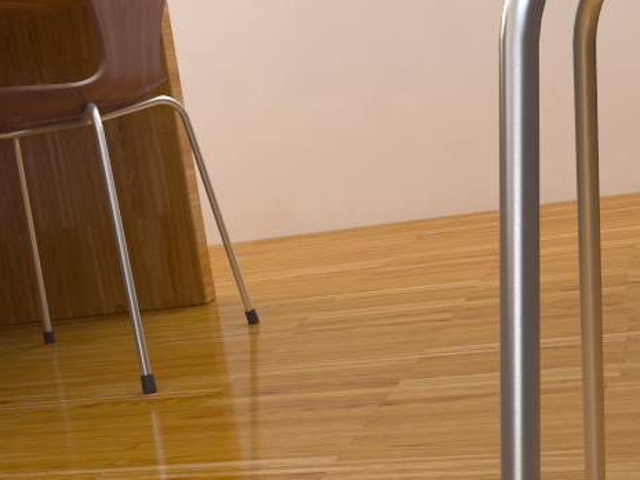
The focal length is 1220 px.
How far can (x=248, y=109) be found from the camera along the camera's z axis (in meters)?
3.08

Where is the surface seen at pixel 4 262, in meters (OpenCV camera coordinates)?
(-0.59, 0.04, 2.25)

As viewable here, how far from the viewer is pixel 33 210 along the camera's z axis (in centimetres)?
222

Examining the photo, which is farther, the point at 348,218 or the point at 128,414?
the point at 348,218

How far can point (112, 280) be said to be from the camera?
2.20 m

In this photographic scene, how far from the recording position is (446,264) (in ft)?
7.24

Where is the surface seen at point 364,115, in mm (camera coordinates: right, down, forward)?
(106, -302, 3006)

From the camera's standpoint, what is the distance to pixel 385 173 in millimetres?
3015

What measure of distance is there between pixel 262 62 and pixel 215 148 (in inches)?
9.8

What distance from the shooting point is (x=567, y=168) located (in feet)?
9.52

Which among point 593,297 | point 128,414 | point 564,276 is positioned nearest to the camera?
point 593,297

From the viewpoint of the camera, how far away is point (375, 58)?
2.98 meters

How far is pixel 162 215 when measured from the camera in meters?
2.15

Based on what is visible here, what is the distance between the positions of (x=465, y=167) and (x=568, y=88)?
29 centimetres

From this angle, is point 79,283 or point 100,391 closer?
point 100,391

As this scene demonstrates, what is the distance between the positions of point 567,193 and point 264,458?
190cm

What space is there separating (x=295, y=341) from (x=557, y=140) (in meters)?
1.38

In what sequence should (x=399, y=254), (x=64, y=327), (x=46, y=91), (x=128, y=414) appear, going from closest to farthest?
1. (x=128, y=414)
2. (x=46, y=91)
3. (x=64, y=327)
4. (x=399, y=254)

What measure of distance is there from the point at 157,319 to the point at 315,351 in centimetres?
54

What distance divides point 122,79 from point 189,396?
454 millimetres

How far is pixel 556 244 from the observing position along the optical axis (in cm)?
224

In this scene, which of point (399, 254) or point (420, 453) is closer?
point (420, 453)

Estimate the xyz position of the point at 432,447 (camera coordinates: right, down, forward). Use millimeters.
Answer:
(100, 186, 1104)
